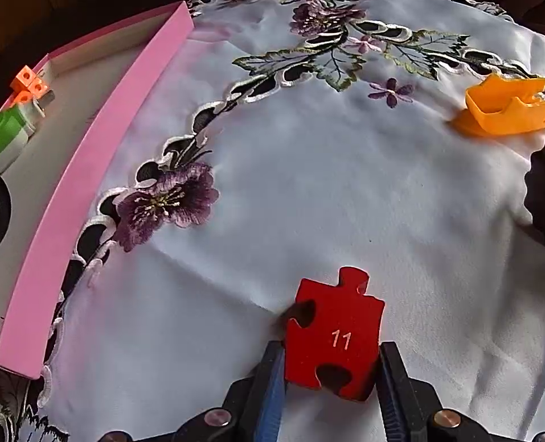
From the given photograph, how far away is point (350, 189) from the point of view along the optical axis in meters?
0.161

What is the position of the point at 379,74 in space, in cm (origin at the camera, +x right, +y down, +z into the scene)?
(6.5, -9.6, 20.4)

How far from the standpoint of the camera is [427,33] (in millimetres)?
232

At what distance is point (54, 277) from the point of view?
0.149m

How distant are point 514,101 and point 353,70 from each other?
0.336ft

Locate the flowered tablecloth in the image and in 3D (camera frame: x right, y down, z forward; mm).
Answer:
[332, 180], at (28, -20, 164)

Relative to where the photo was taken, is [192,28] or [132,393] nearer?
[132,393]

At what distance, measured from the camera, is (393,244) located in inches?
5.63

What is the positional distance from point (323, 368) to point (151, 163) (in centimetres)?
15.3

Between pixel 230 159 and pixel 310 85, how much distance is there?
7.2 cm

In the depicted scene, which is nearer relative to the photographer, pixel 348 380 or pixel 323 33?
pixel 348 380

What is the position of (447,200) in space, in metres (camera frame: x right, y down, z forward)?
(0.082, -0.011, 0.150)

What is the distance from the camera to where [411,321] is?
0.125 metres

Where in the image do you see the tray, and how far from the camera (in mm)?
(104, 158), 191 mm

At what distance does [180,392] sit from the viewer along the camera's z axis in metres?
0.123

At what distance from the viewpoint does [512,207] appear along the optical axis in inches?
5.66

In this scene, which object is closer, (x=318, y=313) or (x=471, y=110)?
(x=318, y=313)

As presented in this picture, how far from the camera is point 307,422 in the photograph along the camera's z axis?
110mm

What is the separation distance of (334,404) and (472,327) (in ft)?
0.209
